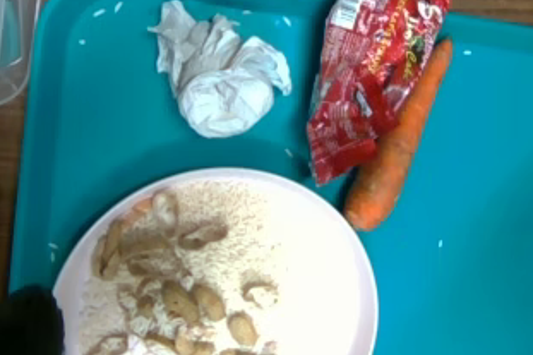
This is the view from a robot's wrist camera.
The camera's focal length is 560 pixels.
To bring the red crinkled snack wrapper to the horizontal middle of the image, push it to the left.
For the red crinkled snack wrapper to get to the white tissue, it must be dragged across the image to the left.
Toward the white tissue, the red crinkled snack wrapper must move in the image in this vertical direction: down.
